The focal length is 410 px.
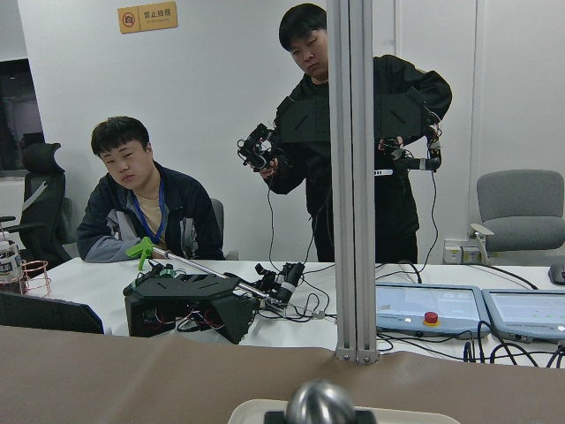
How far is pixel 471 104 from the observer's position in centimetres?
238.4

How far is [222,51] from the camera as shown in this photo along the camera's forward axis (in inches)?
103.26

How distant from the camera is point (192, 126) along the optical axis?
2768mm

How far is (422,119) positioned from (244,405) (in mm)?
900

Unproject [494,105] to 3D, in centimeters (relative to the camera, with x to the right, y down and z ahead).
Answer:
(122.6, -61.0, 236.6)

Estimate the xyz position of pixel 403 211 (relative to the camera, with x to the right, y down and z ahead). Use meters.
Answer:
(0.472, 0.003, 1.601)

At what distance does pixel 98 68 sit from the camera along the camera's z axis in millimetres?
2778

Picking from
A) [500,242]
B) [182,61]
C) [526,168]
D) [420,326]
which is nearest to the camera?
[420,326]

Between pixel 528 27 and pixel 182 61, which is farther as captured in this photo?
pixel 182 61

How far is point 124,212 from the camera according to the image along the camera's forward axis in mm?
1580

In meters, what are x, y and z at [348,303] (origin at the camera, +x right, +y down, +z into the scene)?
(0.104, 0.149, 0.654)

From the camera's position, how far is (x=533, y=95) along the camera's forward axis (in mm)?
2319

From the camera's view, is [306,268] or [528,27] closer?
[306,268]

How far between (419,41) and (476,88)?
1.393 ft

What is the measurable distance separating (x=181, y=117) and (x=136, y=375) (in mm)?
2311

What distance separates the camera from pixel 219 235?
165.9 centimetres

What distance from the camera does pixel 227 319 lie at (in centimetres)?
91.7

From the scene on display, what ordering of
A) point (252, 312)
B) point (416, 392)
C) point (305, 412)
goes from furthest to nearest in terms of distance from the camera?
1. point (252, 312)
2. point (416, 392)
3. point (305, 412)

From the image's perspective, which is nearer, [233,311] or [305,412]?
[305,412]

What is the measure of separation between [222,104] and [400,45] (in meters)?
1.164

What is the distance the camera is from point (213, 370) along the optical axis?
685 millimetres

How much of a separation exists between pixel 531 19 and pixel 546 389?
2326 mm

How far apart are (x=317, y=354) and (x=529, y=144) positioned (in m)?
2.263
